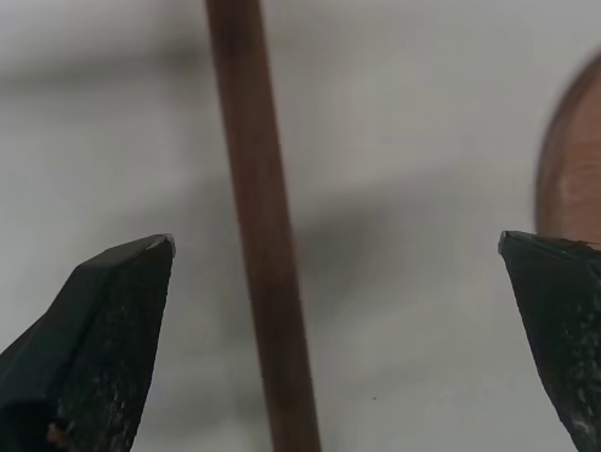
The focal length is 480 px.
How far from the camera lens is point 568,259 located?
78mm

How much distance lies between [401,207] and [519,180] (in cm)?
4.9

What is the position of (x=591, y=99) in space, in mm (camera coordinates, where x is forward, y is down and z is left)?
(169, -45, -104)

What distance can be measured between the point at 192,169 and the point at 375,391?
0.091 metres

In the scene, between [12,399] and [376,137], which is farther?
[376,137]

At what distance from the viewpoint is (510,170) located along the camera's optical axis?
172mm

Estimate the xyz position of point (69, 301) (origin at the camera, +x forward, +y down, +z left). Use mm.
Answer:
(69, 11, 33)

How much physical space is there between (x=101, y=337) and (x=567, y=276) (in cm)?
7.2

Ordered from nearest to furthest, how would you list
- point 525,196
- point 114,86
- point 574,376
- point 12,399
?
point 12,399
point 574,376
point 114,86
point 525,196

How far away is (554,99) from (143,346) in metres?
0.167

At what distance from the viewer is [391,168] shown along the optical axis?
0.158 m

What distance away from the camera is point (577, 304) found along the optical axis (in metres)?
0.076

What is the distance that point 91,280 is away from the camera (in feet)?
0.239

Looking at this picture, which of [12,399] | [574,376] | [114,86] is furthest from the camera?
[114,86]

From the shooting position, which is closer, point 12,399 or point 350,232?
point 12,399

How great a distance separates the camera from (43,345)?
0.062 meters

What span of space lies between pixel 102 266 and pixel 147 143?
0.071 metres

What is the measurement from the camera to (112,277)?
0.240ft

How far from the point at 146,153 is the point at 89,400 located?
8.8cm

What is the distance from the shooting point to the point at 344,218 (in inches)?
6.03

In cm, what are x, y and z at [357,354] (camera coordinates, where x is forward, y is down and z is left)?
(15.4, 4.0, -1.8)

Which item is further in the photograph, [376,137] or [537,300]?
[376,137]

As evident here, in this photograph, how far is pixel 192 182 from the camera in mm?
140
